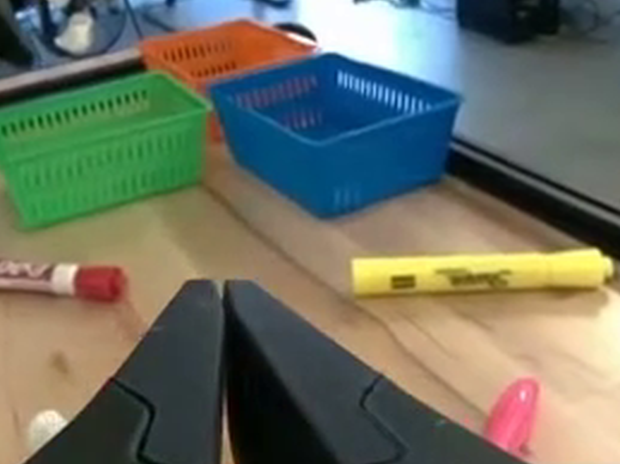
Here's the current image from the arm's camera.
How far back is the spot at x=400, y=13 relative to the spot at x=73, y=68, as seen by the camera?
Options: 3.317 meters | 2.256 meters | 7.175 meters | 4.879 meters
3.317 meters
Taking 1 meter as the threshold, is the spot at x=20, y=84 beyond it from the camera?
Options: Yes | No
No
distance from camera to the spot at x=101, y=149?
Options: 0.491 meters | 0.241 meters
0.491 meters
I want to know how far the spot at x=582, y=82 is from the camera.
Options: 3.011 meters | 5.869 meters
3.011 meters
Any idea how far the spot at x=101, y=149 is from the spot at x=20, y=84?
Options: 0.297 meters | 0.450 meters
0.297 meters
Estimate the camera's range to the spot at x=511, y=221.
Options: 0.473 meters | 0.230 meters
0.473 meters
